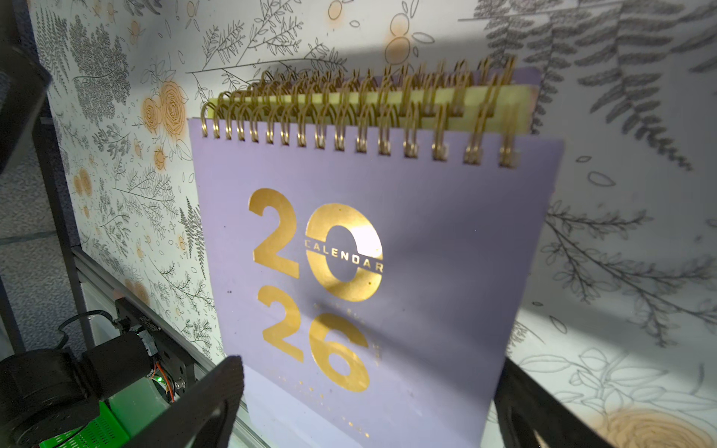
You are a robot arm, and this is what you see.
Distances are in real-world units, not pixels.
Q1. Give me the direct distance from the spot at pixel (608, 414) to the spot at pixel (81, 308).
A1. 79.4 cm.

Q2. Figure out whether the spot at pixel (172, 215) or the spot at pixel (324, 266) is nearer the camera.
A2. The spot at pixel (324, 266).

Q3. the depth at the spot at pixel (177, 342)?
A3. 32.1 cm.

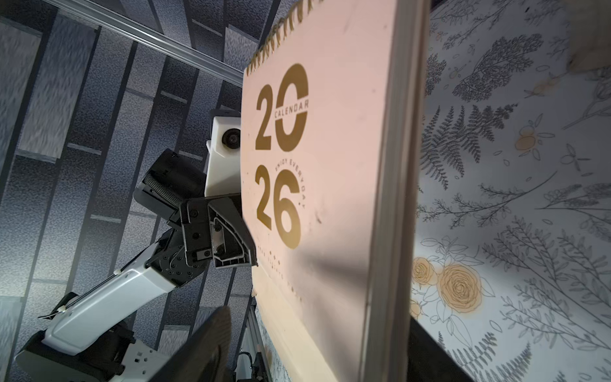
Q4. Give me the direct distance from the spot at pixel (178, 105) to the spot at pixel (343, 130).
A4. 78.2 cm.

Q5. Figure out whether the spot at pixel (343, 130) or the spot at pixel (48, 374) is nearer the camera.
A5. The spot at pixel (343, 130).

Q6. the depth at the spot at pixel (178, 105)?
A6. 69.1 cm.

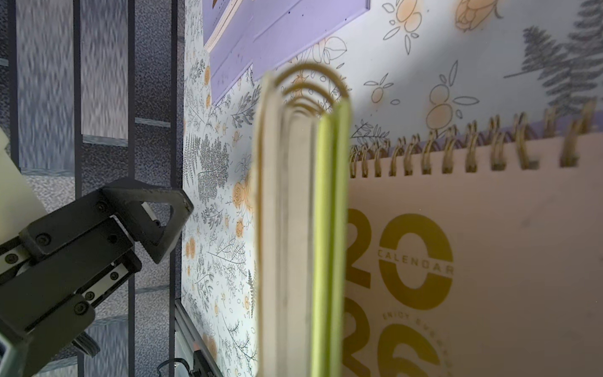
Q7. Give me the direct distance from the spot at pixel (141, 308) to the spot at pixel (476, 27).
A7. 73.8 cm.

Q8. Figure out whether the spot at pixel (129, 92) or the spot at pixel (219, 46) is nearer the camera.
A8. The spot at pixel (219, 46).

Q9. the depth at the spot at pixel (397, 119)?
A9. 16.0 cm.

